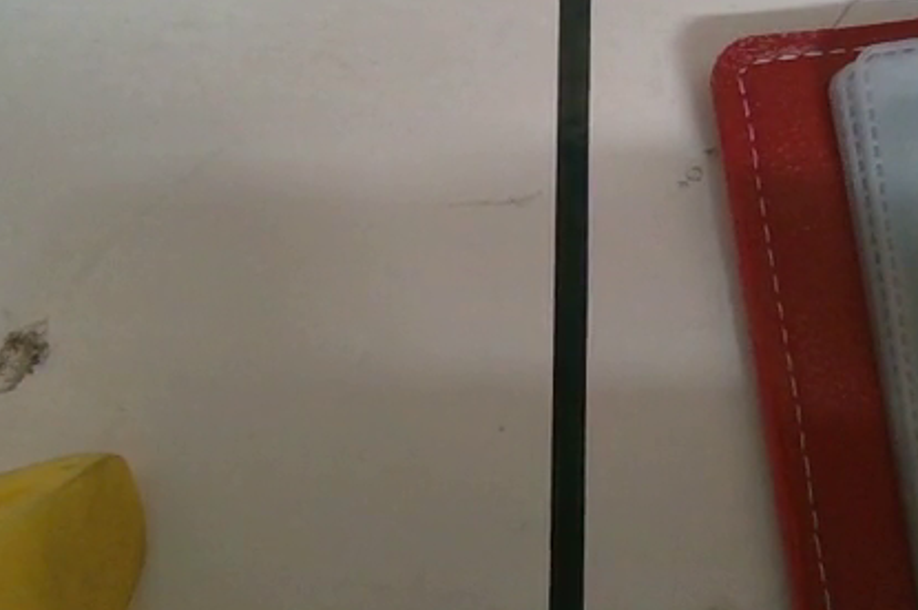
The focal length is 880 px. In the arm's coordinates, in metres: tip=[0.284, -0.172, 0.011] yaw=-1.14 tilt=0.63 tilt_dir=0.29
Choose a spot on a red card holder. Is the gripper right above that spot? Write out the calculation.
Red card holder: pixel (795, 239)
Where the gripper would land: (564, 491)
Gap right in the picture ≈ 0.028 m
Gap up in the picture ≈ 0.029 m
Picture right, in the arm's axes = (cos(yaw), sin(yaw)) = (cos(-1.14), sin(-1.14)) = (0.418, -0.909)
Picture up, in the arm's axes = (-sin(yaw), cos(yaw)) = (0.909, 0.418)
Move = gap right * picture right + gap up * picture up = 0.028 * (0.418, -0.909) + 0.029 * (0.909, 0.418) = (0.038, -0.013) m
Goal = tip + move = (0.284, -0.172) + (0.038, -0.013) = (0.322, -0.185) m
Distance to move = sqrt(0.038^2 + (-0.013)^2) = 0.040 m
Lined up (within 0.02 m)? 0.040 >= 0.02, so no
